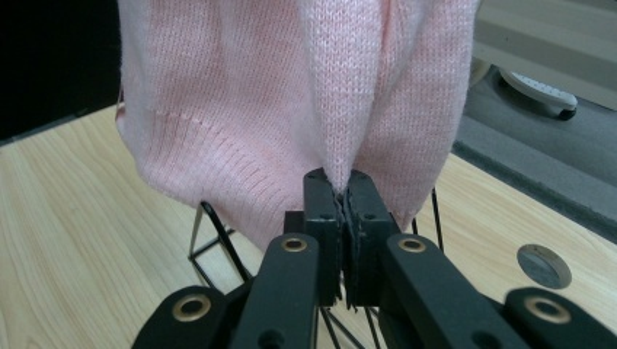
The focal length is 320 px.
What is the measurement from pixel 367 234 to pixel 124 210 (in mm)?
346

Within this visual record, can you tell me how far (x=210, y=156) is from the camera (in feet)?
0.499

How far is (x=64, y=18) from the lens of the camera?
1051 millimetres

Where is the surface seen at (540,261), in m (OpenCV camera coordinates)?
(0.240, 0.090, 0.324)

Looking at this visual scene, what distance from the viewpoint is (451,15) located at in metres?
0.084

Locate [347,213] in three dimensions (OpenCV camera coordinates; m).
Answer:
(0.011, 0.011, 0.089)

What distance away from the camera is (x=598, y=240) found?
1.119 ft

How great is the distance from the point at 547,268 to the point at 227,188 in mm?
341

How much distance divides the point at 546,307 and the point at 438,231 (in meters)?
0.297

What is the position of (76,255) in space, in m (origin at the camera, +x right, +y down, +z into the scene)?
(-0.227, 0.079, 0.307)

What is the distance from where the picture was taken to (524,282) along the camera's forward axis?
0.997ft

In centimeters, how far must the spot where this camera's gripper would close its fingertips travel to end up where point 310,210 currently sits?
3.1

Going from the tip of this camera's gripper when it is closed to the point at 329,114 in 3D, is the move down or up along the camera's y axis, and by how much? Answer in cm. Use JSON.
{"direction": "up", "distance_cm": 2.3}

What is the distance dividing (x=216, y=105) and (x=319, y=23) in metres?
0.079

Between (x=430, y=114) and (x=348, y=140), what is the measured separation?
0.029 metres

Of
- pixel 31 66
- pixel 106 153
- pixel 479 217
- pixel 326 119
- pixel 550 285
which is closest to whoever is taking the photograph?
pixel 326 119

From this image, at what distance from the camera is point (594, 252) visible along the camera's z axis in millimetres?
331

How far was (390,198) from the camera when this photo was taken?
135mm

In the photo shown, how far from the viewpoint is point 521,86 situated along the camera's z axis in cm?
153.2

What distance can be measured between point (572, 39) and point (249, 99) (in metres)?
1.277

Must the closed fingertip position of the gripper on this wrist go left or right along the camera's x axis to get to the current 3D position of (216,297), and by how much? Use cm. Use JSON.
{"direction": "left", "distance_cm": 2.6}

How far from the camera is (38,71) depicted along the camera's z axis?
1113mm

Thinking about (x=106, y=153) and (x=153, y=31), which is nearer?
(x=153, y=31)

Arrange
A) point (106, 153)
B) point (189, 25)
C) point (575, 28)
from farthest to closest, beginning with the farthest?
1. point (575, 28)
2. point (106, 153)
3. point (189, 25)

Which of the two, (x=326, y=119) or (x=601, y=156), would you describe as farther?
(x=601, y=156)

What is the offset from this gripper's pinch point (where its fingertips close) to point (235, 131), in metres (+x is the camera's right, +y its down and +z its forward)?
(-0.043, -0.026, 0.035)

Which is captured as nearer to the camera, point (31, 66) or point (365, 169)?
point (365, 169)
